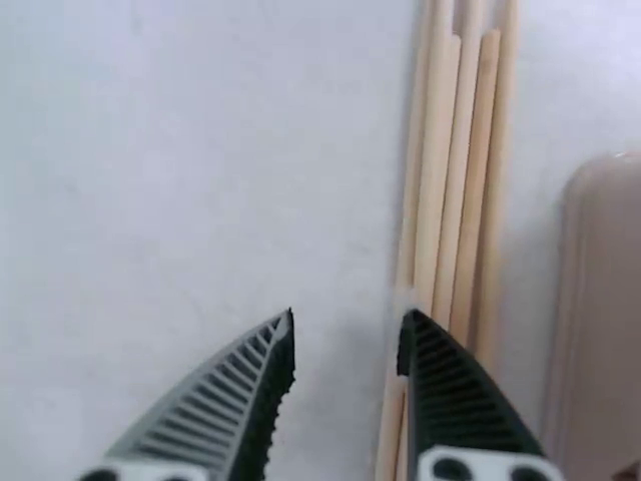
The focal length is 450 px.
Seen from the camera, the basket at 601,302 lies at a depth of 5.1 in.
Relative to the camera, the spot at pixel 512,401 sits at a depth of 5.6 in.
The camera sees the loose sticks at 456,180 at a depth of 5.5 in.
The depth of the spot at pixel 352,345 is 5.6 in.
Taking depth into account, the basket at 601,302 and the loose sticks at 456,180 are 2.1 in apart.
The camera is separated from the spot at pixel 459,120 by 5.5 in.
